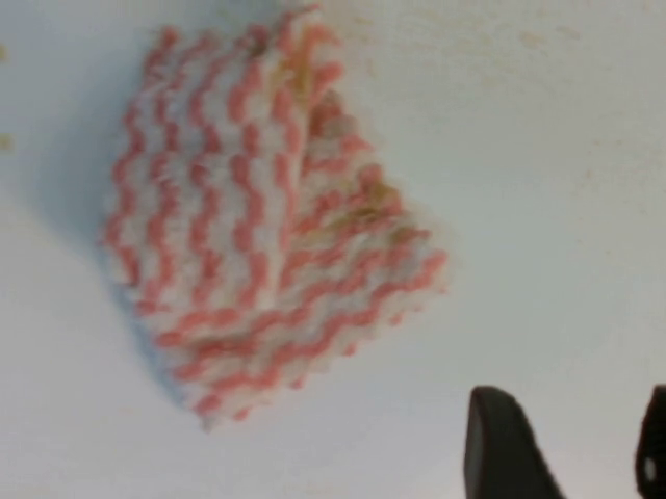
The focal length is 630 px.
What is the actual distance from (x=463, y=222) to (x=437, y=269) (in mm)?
23

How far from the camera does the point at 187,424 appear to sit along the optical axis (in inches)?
8.78

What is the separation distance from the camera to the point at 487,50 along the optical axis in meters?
0.257

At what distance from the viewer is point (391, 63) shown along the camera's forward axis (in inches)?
9.69

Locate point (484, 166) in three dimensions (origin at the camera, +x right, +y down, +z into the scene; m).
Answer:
(0.064, -0.036, 0.254)

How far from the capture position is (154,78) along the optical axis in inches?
8.74

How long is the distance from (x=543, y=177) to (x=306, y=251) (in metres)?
0.105

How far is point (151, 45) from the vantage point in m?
0.223

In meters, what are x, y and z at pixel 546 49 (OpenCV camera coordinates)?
(0.093, -0.087, 0.264)

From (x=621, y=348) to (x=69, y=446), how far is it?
8.53 inches

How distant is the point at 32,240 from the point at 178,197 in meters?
0.050

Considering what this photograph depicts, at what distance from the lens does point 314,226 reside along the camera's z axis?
0.765ft

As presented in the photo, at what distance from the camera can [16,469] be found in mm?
210

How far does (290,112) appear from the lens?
8.56 inches

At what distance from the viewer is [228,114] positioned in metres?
0.217

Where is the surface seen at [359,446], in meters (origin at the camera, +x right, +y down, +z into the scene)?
(0.013, 0.071, 0.236)

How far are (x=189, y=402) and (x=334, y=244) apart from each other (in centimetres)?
7.7

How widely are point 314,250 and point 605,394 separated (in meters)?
0.135
